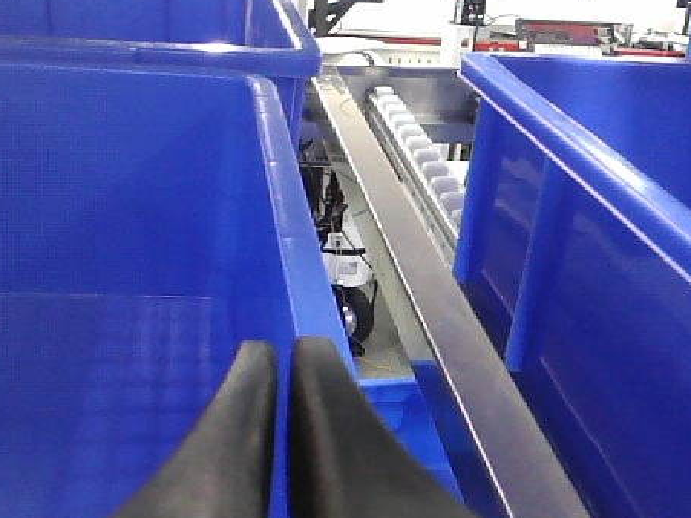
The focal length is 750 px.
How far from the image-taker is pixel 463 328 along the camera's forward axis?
0.441 metres

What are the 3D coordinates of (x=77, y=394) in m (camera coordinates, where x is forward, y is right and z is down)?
(0.412, -0.147, 0.074)

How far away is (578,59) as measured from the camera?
1.723ft

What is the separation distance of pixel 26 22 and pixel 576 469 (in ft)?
2.466

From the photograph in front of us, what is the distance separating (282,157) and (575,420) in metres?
0.210

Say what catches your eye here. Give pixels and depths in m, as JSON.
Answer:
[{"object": "steel rail", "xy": [457, 374], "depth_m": 0.404}, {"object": "blue bin", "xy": [290, 195], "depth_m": 0.314}]

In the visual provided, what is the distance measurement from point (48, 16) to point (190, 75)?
511 millimetres

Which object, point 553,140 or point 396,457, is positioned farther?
point 553,140

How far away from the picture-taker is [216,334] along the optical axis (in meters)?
0.471

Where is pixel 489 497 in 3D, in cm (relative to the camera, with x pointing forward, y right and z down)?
(34.8, 6.2, 10.4)

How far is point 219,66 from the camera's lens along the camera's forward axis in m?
0.451

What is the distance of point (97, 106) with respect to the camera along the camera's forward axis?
1.421ft

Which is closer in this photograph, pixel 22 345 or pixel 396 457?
pixel 396 457

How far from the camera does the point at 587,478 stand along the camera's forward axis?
16.00 inches

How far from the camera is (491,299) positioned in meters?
0.519

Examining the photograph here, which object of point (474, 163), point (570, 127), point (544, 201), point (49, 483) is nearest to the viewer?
point (49, 483)

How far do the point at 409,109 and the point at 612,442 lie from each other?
0.705 m

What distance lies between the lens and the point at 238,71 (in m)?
0.449
